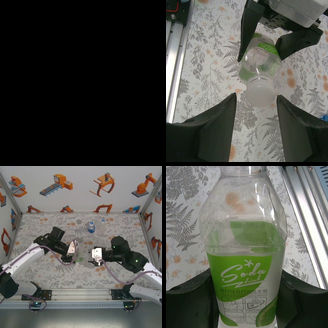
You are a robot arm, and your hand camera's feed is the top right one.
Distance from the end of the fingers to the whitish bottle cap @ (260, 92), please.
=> About 8 millimeters
